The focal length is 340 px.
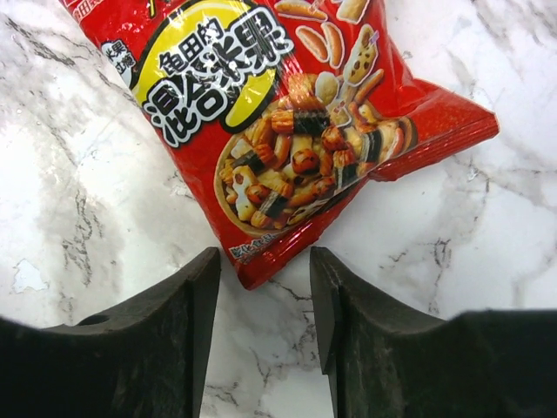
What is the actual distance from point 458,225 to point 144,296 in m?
0.134

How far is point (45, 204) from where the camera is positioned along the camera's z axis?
14.9 centimetres

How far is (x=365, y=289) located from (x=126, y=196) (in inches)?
4.31

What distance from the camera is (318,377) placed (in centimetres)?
16.4

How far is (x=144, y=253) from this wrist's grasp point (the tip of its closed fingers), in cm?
5.4

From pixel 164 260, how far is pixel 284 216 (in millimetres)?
69

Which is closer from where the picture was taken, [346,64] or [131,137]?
[346,64]

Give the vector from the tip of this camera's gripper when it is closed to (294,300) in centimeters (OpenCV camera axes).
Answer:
(1.3, 2.3, 0.9)

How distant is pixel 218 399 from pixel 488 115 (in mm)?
168

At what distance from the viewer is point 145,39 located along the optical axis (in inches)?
3.99

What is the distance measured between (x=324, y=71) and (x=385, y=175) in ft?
0.145

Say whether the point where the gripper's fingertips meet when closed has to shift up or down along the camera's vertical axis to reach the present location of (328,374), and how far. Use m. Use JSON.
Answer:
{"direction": "down", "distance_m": 0.032}

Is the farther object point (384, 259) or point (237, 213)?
point (384, 259)

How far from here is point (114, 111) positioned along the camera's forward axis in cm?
14.4

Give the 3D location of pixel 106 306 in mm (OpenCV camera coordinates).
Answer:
(-80, 44, 156)

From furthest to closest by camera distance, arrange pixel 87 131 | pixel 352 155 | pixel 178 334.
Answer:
pixel 87 131
pixel 352 155
pixel 178 334

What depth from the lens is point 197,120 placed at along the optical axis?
0.343ft

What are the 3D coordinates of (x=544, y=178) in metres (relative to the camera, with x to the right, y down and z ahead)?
(0.119, -0.014, 0.152)

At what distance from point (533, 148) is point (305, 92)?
0.115 meters

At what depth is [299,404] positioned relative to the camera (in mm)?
166

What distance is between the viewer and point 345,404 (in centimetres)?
8.3

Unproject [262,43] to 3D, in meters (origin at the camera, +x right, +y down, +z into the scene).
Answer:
(-0.005, -0.049, 0.100)

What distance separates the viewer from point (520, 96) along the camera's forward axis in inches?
5.77

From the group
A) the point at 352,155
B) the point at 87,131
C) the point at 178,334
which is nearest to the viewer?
the point at 178,334

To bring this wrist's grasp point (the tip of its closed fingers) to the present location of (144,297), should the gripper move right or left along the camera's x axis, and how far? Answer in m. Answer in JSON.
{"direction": "left", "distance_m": 0.029}

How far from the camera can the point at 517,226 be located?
15.5cm

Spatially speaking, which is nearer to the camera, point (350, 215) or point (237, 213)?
point (237, 213)
